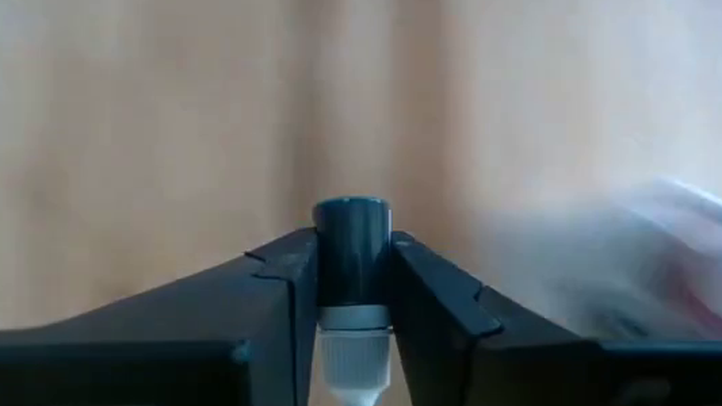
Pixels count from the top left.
Input: How much should the claw move across and up or down to aim at the food coloring bottle located at (x=350, y=233)? I need it in centimeters.
Output: Left 0.3 cm and up 1.0 cm.
Input: Work out how far the food coloring bottle located at (x=350, y=233) is from the camera's viewpoint.
Options: 14.3 cm | 9.6 cm
Output: 9.6 cm
